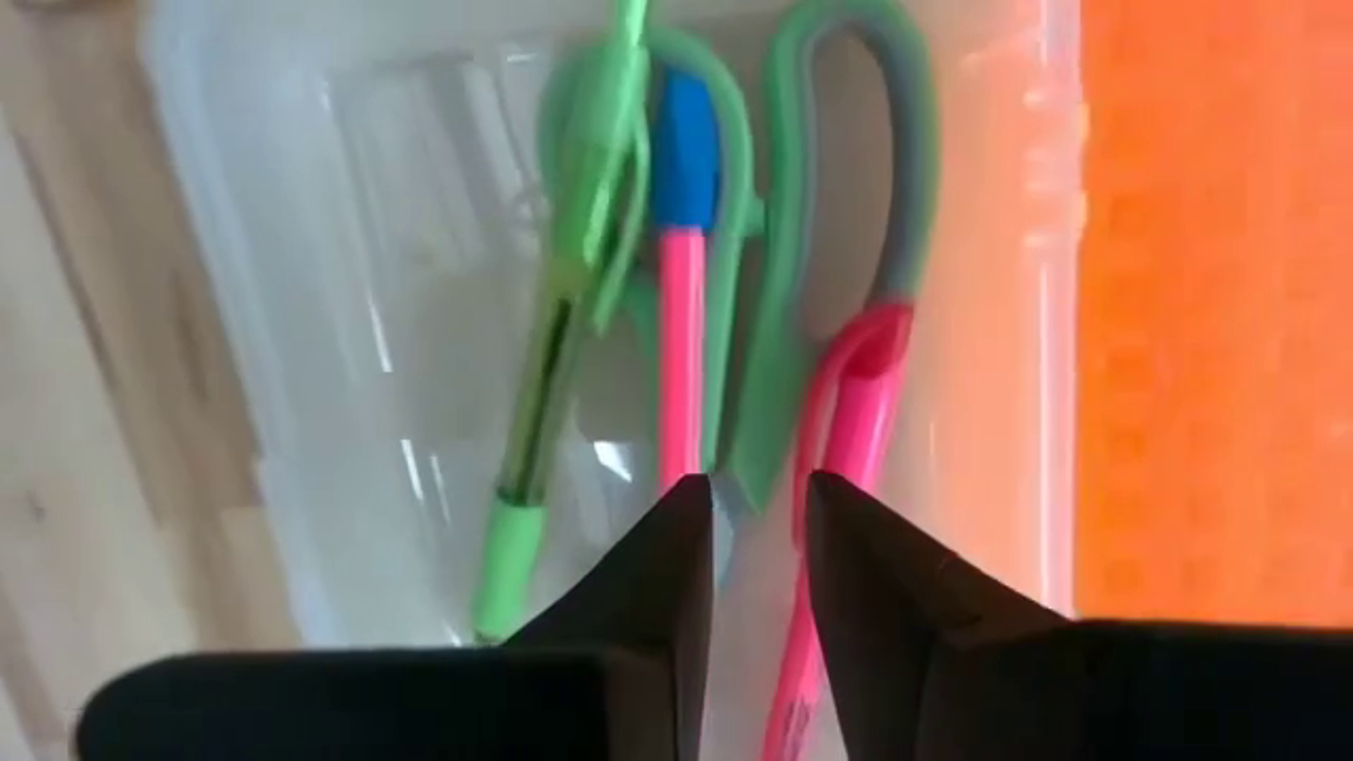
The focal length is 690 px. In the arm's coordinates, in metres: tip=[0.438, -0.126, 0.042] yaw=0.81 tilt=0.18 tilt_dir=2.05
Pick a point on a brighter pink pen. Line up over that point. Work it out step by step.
Brighter pink pen: pixel (836, 453)
Going straight down, the gripper lands at: (733, 449)
Offset right in the picture ≈ 0.019 m
Offset up in the picture ≈ 0.002 m
Picture right, in the arm's axes = (cos(yaw), sin(yaw)) = (cos(0.81), sin(0.81)) = (0.689, 0.724)
Picture up, in the arm's axes = (-sin(yaw), cos(yaw)) = (-0.724, 0.689)
Move = offset right × picture right + offset up × picture up = 0.019 × (0.689, 0.724) + 0.002 × (-0.724, 0.689) = (0.012, 0.015) m
Target = tip + move = (0.438, -0.126) + (0.012, 0.015) = (0.450, -0.111) m
Distance to move = √(0.012² + 0.015²) = 0.019 m
Lined up before moving (within 0.02 m)? 0.019 < 0.02, so yes
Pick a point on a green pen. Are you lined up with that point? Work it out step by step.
Green pen: pixel (554, 318)
Going straight down, the gripper lands at: (733, 449)
Offset right in the picture ≈ -0.033 m
Offset up in the picture ≈ 0.028 m
Picture right, in the arm's axes = (cos(yaw), sin(yaw)) = (cos(0.81), sin(0.81)) = (0.689, 0.724)
Picture up, in the arm's axes = (-sin(yaw), cos(yaw)) = (-0.724, 0.689)
Move = offset right × picture right + offset up × picture up = -0.033 × (0.689, 0.724) + 0.028 × (-0.724, 0.689) = (-0.043, -0.005) m
Target = tip + move = (0.438, -0.126) + (-0.043, -0.005) = (0.395, -0.131) m
Distance to move = √((-0.043)² + (-0.005)²) = 0.043 m
Lined up (within 0.02 m)? 0.043 ≥ 0.02, so no
